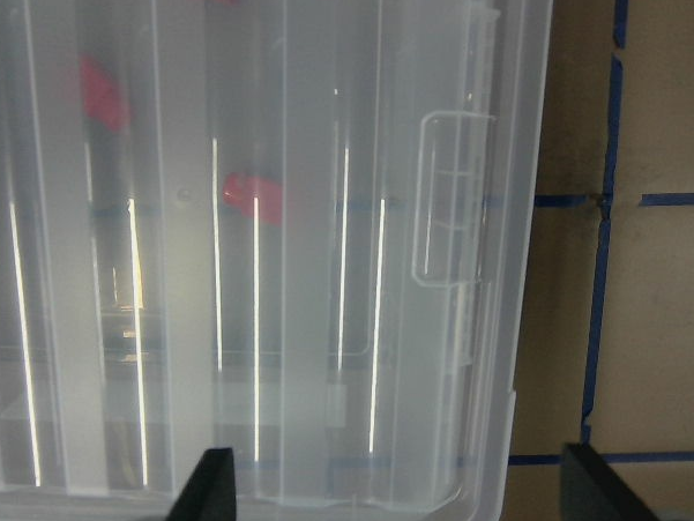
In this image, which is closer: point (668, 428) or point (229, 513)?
point (229, 513)
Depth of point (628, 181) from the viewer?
0.433 m
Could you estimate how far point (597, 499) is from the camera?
0.121 m
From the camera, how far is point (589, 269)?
0.450 m
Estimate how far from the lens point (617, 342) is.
0.464 m
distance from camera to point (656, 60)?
0.412 m
